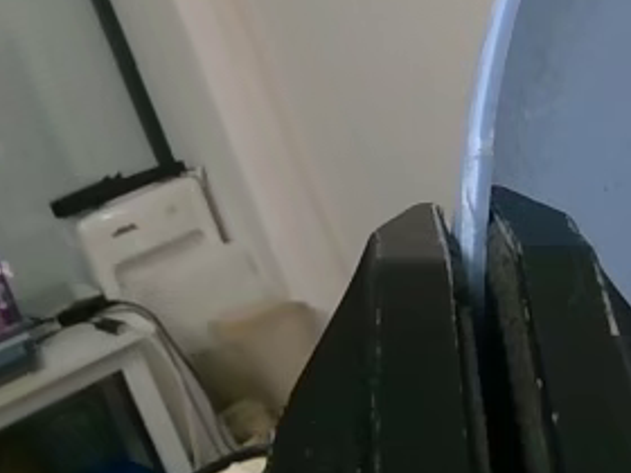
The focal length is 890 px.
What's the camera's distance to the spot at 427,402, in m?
I'd say 0.066 metres.
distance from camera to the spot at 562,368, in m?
About 0.068 metres.
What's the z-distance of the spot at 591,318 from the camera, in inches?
Close to 2.8 inches.
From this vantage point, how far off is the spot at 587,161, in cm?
Looks like 11.5 centimetres.
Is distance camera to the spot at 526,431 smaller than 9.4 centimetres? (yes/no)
Yes
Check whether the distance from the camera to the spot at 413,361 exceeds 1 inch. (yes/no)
Yes
